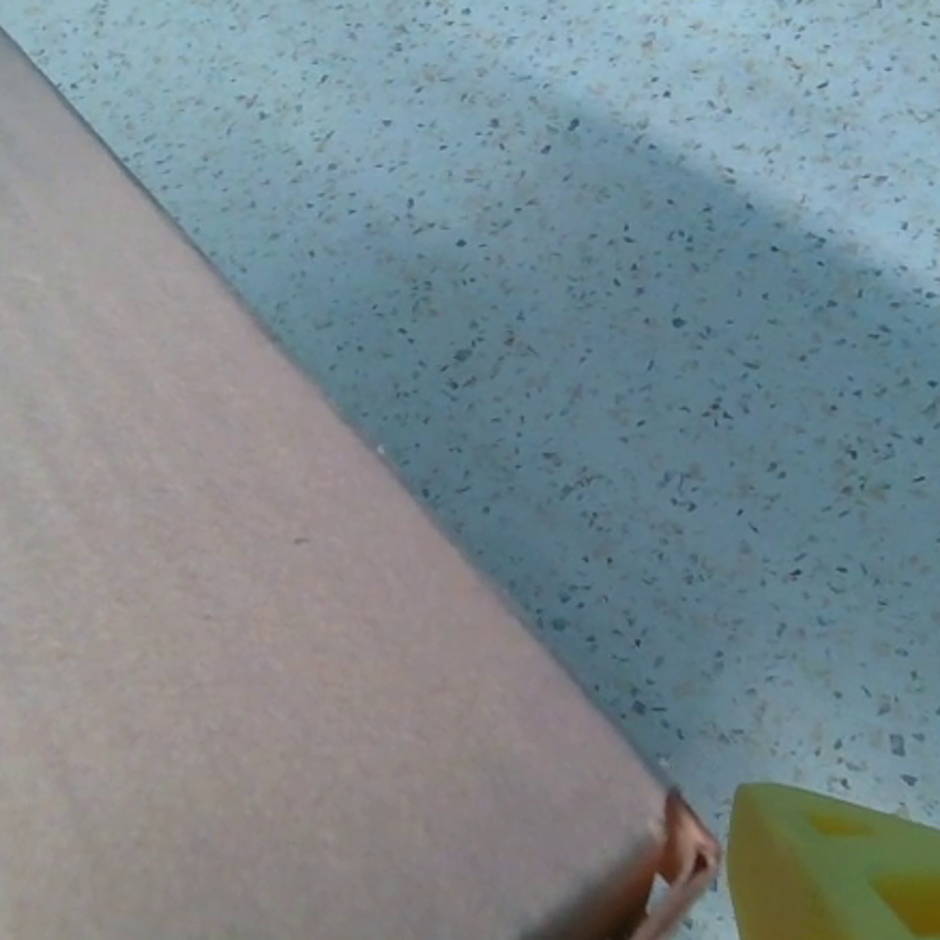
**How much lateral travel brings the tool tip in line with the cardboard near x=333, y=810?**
0.017 m left.

